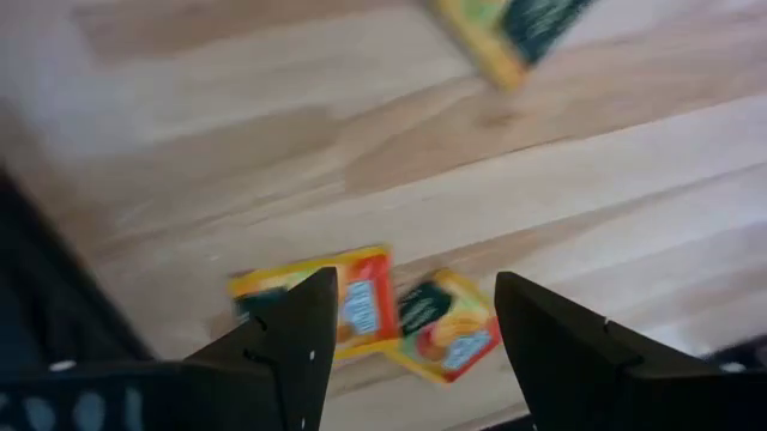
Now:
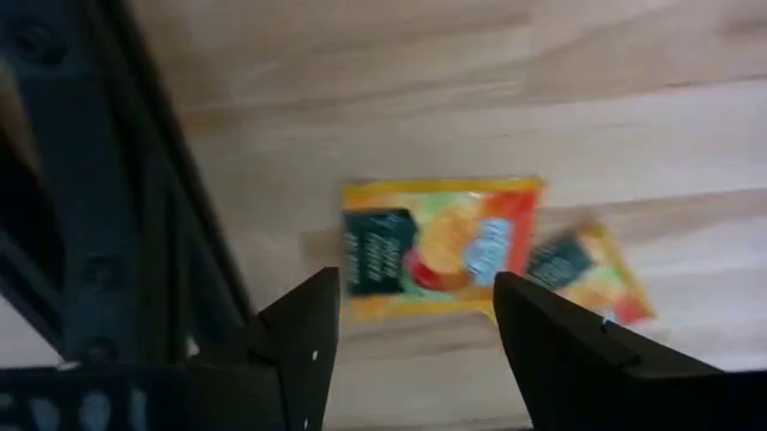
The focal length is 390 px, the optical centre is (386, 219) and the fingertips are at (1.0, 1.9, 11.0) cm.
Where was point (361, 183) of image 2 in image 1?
[242, 274]
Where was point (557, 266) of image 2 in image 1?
[425, 305]
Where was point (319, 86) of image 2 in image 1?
[187, 211]
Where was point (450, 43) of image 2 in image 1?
[279, 167]
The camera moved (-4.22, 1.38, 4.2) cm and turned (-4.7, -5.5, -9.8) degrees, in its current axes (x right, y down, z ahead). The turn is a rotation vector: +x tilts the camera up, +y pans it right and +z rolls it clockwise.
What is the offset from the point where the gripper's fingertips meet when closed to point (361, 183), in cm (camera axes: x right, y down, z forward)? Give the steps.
Same point in image 1: (242, 274)
Lens distortion: small
Without the rotation = (242, 274) rotated by (4.7, 5.5, 9.8) degrees = (279, 219)
Shift in x = 279 − 361 = -82 px
Pixels from centre = 279 − 386 = -107 px
Depth = (focal length × move right − pixels from centre × move ahead) ÷ shift = (390 × (-4.22) − (-107) × 4.2) ÷ (-82) = (-1645.8 − (-449.4)) ÷ (-82) = -1196.4 ÷ (-82) = 14.6 cm
Right of the camera = (x − centre x) × depth ÷ focal length = (361 − 386) × 14.6 ÷ 390 = -0.9 cm
Down from the camera = (y − centre y) × depth ÷ focal length = (183 − 219) × 14.6 ÷ 390 = -1.3 cm
From the fingertips = (right, down, depth) − fingertips = (-0.9, -1.3, 14.6) − (1.0, 1.9, 11.0) = (-1.9, -3.2, 3.6) cm
Between the fingers? no
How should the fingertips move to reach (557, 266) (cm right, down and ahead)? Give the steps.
Same point in image 1: (425, 305)
Lens distortion: small
Without the rotation = (425, 305) rotated by (4.7, 5.5, 9.8) degrees = (450, 281)
Shift in x = 450 − 557 = -107 px
Pixels from centre = 450 − 386 = 64 px
Depth = (focal length × move right − pixels from centre × move ahead) ÷ shift = (390 × (-4.22) − 64 × 4.2) ÷ (-107) = (-1645.8 − 268.8) ÷ (-107) = -1914.6 ÷ (-107) = 17.9 cm
Right of the camera = (x − centre x) × depth ÷ focal length = (557 − 386) × 17.9 ÷ 390 = 7.8 cm
Down from the camera = (y − centre y) × depth ÷ focal length = (266 − 219) × 17.9 ÷ 390 = 2.2 cm
From the fingertips = (right, down, depth) − fingertips = (7.8, 2.2, 17.9) − (1.0, 1.9, 11.0) = (6.8, 0.3, 6.9) cm
Between the fingers? no
